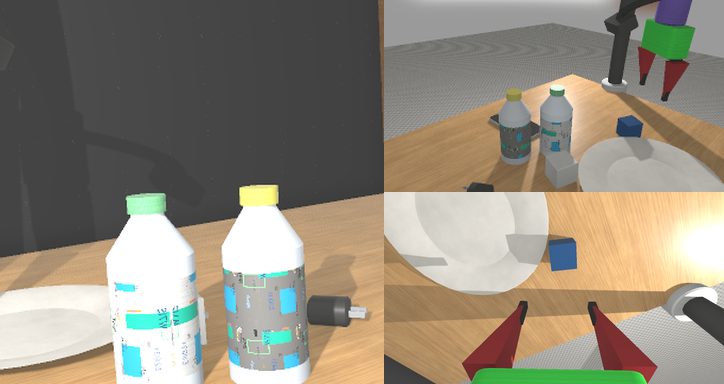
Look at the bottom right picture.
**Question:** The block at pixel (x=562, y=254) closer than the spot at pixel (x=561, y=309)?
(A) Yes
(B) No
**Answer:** (A) Yes

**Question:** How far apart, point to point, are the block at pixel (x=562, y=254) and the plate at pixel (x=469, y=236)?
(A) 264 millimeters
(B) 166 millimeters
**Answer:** (B) 166 millimeters

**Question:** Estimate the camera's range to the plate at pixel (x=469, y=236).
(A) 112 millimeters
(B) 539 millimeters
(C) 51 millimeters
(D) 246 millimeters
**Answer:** (D) 246 millimeters

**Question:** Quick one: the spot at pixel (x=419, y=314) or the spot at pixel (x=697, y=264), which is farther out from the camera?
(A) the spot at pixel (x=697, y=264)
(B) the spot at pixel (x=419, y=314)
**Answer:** (B) the spot at pixel (x=419, y=314)

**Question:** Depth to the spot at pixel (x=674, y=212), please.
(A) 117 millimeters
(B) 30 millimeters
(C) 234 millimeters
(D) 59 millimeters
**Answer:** (C) 234 millimeters

